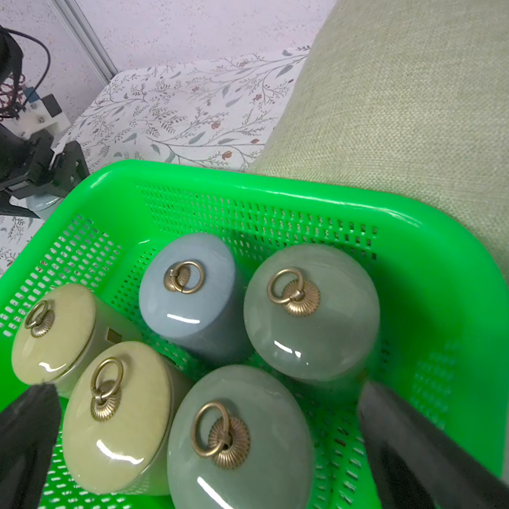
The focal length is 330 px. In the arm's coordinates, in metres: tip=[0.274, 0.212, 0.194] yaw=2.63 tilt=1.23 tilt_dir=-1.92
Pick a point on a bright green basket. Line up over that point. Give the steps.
Bright green basket: pixel (301, 186)
Spot straight below the gripper: (287, 457)
Error right in the image ≈ 0.036 m
Error up in the image ≈ 0.152 m
Image right, in the arm's axes = (cos(yaw), sin(yaw)) = (cos(2.63), sin(2.63)) = (-0.872, 0.490)
Image up, in the arm's axes = (-sin(yaw), cos(yaw)) = (-0.490, -0.872)
Move = error right × image right + error up × image up = 0.036 × (-0.872, 0.490) + 0.152 × (-0.490, -0.872) = (-0.106, -0.115) m
Target = tip + move = (0.274, 0.212) + (-0.106, -0.115) = (0.168, 0.097) m
Distance to move = √((-0.106)² + (-0.115)²) = 0.156 m
Already lined up (within 0.02 m)? 0.156 ≥ 0.02, so no
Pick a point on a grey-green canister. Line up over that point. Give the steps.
Grey-green canister: pixel (240, 444)
Spot straight below the gripper: (287, 457)
Error right in the image ≈ -0.020 m
Error up in the image ≈ 0.006 m
Image right, in the arm's axes = (cos(yaw), sin(yaw)) = (cos(2.63), sin(2.63)) = (-0.872, 0.490)
Image up, in the arm's axes = (-sin(yaw), cos(yaw)) = (-0.490, -0.872)
Move = error right × image right + error up × image up = -0.020 × (-0.872, 0.490) + 0.006 × (-0.490, -0.872) = (0.015, -0.015) m
Target = tip + move = (0.274, 0.212) + (0.015, -0.015) = (0.289, 0.197) m
Distance to move = √(0.015² + (-0.015)²) = 0.021 m
Already lined up (within 0.02 m)? 0.021 ≥ 0.02, so no
